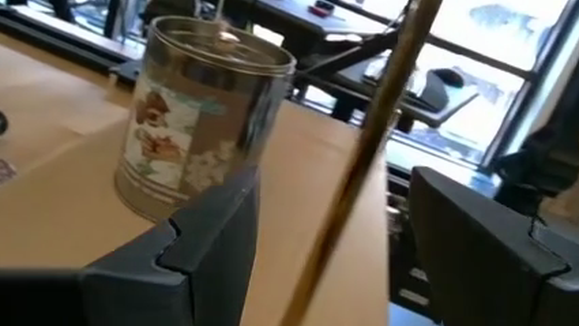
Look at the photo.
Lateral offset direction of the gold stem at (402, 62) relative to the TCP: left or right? Right
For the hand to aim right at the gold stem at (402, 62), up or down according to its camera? Up
